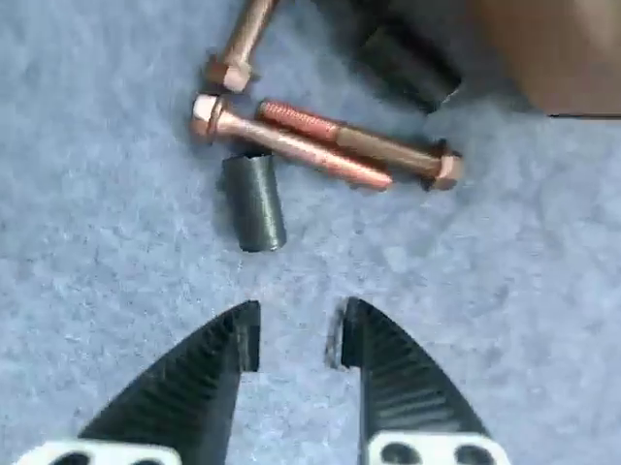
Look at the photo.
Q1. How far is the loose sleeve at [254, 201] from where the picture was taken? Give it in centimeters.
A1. about 17 cm

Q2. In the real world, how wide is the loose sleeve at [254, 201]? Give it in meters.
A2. about 0.02 m

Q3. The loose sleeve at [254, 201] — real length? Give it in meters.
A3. about 0.04 m

